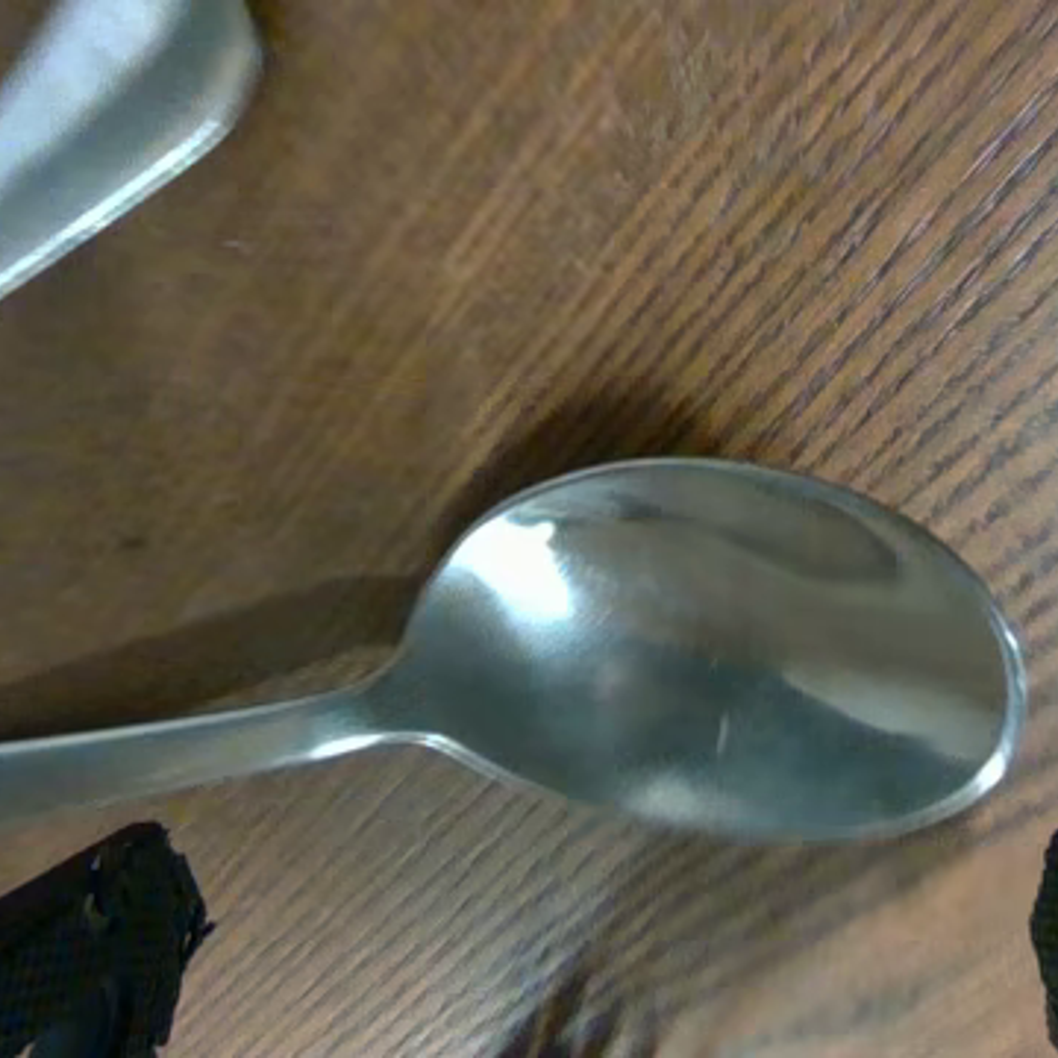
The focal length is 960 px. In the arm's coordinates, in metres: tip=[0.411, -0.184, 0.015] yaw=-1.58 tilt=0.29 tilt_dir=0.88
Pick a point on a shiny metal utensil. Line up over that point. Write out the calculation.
Shiny metal utensil: at (709, 650)
Where the gripper would land: (635, 796)
Gap right in the picture ≈ 0.009 m
Gap up in the picture ≈ 0.019 m
Picture right, in the arm's axes = (cos(yaw), sin(yaw)) = (cos(-1.58), sin(-1.58)) = (-0.009, -1.000)
Picture up, in the arm's axes = (-sin(yaw), cos(yaw)) = (1.000, -0.009)
Move = gap right · picture right + gap up · picture up = 0.009 · (-0.009, -1.000) + 0.019 · (1.000, -0.009) = (0.019, -0.009) m
New position = tip + move = (0.411, -0.184) + (0.019, -0.009) = (0.430, -0.193) m
Length of the move = √(0.019² + (-0.009)²) = 0.021 m
Already lined up (within 0.02 m)? 0.021 ≥ 0.02, so no
